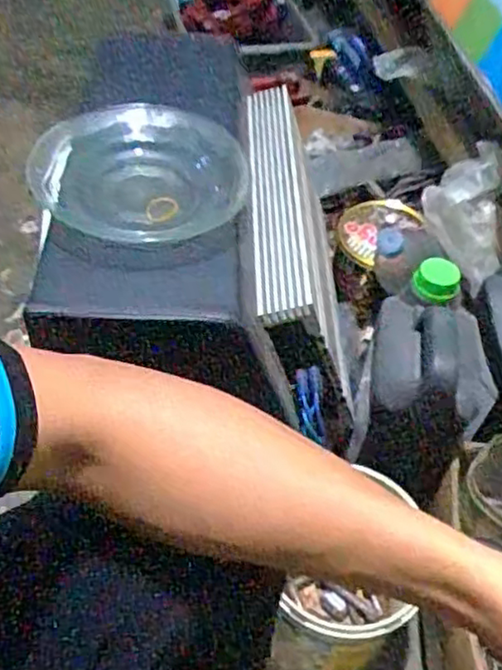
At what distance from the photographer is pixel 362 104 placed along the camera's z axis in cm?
132.2

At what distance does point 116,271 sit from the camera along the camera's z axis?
64.5cm

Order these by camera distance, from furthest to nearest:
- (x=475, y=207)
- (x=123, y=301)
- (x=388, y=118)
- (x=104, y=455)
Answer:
(x=388, y=118), (x=475, y=207), (x=123, y=301), (x=104, y=455)

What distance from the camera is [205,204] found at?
63.7 cm

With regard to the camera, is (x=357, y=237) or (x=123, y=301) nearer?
(x=123, y=301)

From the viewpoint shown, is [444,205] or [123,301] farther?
[444,205]

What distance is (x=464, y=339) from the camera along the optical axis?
28.37 inches

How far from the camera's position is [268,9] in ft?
5.22

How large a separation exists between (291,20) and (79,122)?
114.0cm

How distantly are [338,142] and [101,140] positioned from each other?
73.9 cm

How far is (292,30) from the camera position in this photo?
1.68 m

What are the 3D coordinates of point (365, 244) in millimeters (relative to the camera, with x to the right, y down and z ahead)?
(179, -141, 1023)

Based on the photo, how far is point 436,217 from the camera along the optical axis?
90.6 cm

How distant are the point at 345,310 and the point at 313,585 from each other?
43.1 centimetres

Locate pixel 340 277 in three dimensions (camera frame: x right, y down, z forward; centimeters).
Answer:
(14.6, -9.3, 106.8)

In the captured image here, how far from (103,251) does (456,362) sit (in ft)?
1.23

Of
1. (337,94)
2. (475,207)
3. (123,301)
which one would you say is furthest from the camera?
(337,94)

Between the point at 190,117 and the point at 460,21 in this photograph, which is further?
the point at 460,21

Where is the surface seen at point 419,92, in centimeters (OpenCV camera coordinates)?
(29.6, -42.6, 115.6)

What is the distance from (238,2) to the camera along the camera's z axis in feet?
5.07

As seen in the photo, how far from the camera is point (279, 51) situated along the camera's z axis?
1.54 m

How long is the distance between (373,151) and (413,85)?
0.14 m

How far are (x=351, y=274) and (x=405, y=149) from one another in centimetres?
30.0
